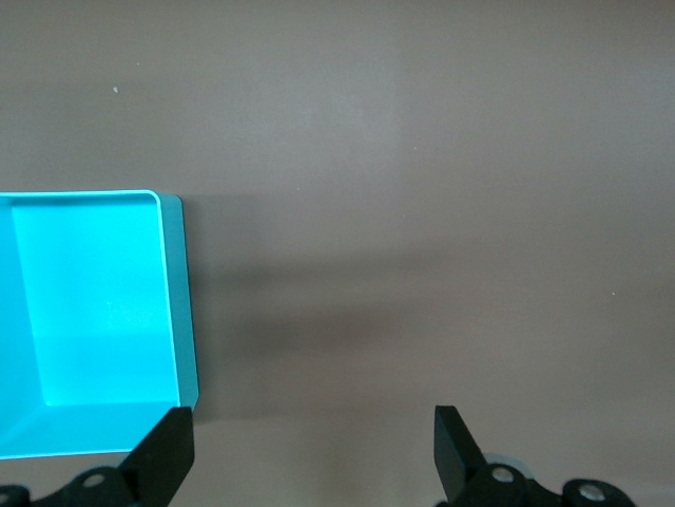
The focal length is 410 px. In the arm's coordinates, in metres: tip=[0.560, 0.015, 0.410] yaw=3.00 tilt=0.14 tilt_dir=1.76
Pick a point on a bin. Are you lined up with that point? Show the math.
Bin: pixel (179, 306)
Spot straight below the gripper: (319, 239)
Error right in the picture ≈ -0.179 m
Error up in the picture ≈ -0.070 m
Picture right, in the arm's axes = (cos(yaw), sin(yaw)) = (cos(3.00), sin(3.00)) = (-0.990, 0.141)
Picture up, in the arm's axes = (-sin(yaw), cos(yaw)) = (-0.141, -0.990)
Move = error right × picture right + error up × picture up = -0.179 × (-0.990, 0.141) + (-0.070) × (-0.141, -0.990) = (0.187, 0.044) m
New position = tip + move = (0.560, 0.015) + (0.187, 0.044) = (0.747, 0.059) m
Length of the move = √(0.187² + 0.044²) = 0.192 m
Lined up (within 0.02 m)? 0.192 ≥ 0.02, so no
